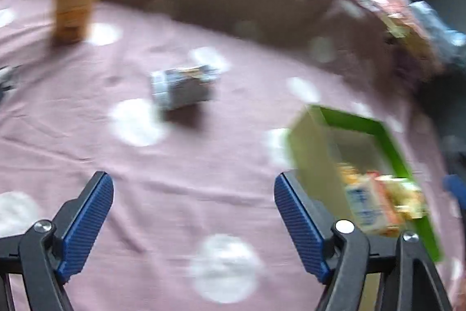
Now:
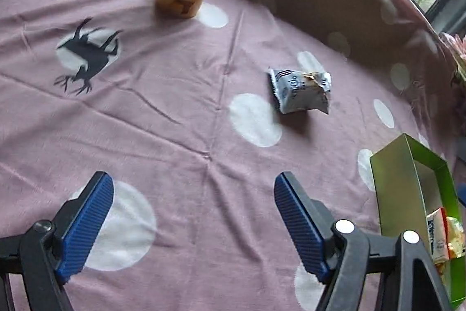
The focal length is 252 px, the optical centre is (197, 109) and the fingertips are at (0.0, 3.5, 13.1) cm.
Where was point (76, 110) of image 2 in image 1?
out of view
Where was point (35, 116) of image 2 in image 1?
out of view
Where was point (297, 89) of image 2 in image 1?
[176, 85]
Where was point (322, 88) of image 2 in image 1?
[200, 79]
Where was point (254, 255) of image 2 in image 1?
[138, 247]
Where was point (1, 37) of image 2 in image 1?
out of view
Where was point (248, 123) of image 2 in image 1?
[129, 126]
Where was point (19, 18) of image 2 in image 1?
out of view
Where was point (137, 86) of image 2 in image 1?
[29, 112]
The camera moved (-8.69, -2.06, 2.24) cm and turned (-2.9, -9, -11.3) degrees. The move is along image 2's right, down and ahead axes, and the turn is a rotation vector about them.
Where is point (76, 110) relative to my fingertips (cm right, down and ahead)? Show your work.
Same point in image 1: out of view, so can't triangulate
Depth: about 19.9 cm
Right of the camera: about -10.3 cm
Down from the camera: about 0.0 cm
Offset = (right, down, depth) - fingertips = (-10.3, 0.0, 19.9) - (0.0, 3.5, 13.1) = (-10.3, -3.5, 6.8) cm
Between the fingers? no
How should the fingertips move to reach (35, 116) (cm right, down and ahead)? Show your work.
Same point in image 1: out of view, so can't triangulate
Depth: about 17.9 cm
Right of the camera: about -13.4 cm
Down from the camera: about 0.6 cm
Offset = (right, down, depth) - fingertips = (-13.4, 0.6, 17.9) - (0.0, 3.5, 13.1) = (-13.4, -2.9, 4.8) cm
Between the fingers? no
